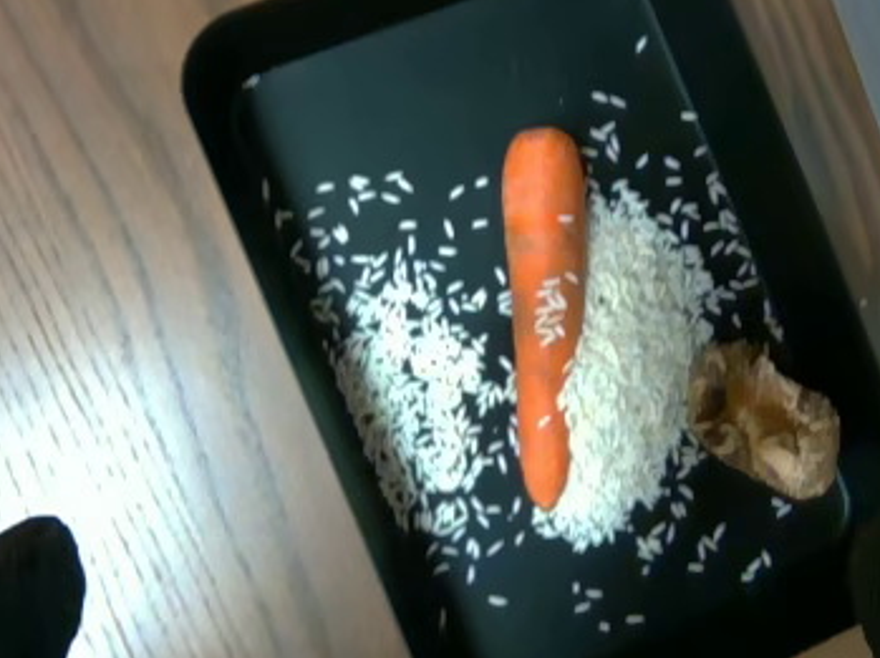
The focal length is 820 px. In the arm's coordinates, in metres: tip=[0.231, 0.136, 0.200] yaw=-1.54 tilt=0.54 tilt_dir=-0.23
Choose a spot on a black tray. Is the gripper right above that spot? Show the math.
Black tray: pixel (455, 46)
Where the gripper would land: (381, 393)
Offset right in the picture ~ 0.026 m
Offset up in the picture ~ 0.129 m
Picture right, in the arm's axes = (cos(yaw), sin(yaw)) = (cos(-1.54), sin(-1.54)) = (0.031, -1.000)
Picture up, in the arm's axes = (-sin(yaw), cos(yaw)) = (1.000, 0.031)
Move = offset right * picture right + offset up * picture up = 0.026 * (0.031, -1.000) + 0.129 * (1.000, 0.031) = (0.130, -0.022) m
Target = tip + move = (0.231, 0.136) + (0.130, -0.022) = (0.361, 0.114) m
Distance to move = sqrt(0.130**2 + (-0.022)**2) = 0.132 m
Lined up (within 0.02 m)? 0.132 >= 0.02, so no
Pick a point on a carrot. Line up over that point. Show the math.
Carrot: pixel (545, 180)
Where the gripper would land: (381, 393)
Offset right in the picture ~ 0.055 m
Offset up in the picture ~ 0.075 m
Picture right, in the arm's axes = (cos(yaw), sin(yaw)) = (cos(-1.54), sin(-1.54)) = (0.031, -1.000)
Picture up, in the arm's axes = (-sin(yaw), cos(yaw)) = (1.000, 0.031)
Move = offset right * picture right + offset up * picture up = 0.055 * (0.031, -1.000) + 0.075 * (1.000, 0.031) = (0.077, -0.053) m
Target = tip + move = (0.231, 0.136) + (0.077, -0.053) = (0.308, 0.083) m
Distance to move = sqrt(0.077**2 + (-0.053)**2) = 0.093 m
Lined up before moving (within 0.02 m)? 0.093 >= 0.02, so no
